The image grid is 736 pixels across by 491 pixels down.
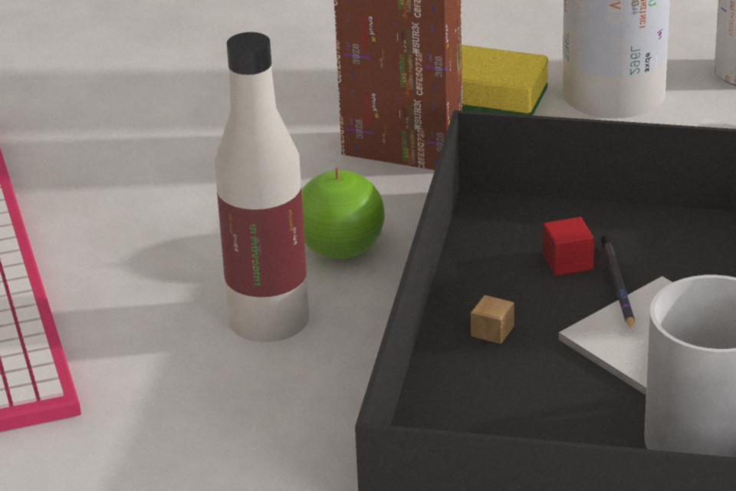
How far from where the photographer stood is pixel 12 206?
5.709ft

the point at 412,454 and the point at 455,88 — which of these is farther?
the point at 455,88

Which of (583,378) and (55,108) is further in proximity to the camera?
(55,108)

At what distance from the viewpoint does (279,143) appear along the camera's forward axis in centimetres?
152.6

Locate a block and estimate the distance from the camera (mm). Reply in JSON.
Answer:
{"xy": [568, 246], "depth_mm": 1640}

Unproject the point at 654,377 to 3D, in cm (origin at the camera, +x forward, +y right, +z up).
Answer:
(143.9, 18.7, -8.6)

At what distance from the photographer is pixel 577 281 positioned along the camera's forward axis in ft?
5.402

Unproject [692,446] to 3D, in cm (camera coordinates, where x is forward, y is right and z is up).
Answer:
(143.9, 21.2, -13.2)

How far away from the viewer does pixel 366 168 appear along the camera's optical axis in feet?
5.892

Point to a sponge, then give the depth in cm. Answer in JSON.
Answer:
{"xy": [502, 80], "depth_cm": 184.4}

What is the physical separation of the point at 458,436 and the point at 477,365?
0.184 metres

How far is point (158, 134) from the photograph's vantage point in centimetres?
185.2

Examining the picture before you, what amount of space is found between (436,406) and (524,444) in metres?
0.157

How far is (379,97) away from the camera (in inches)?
69.68

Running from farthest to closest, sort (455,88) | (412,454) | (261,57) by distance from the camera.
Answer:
(455,88) → (261,57) → (412,454)

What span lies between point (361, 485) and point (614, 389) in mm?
217

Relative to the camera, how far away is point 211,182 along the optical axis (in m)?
1.786

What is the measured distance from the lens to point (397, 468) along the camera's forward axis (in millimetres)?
1408

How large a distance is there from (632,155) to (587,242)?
10.3 centimetres
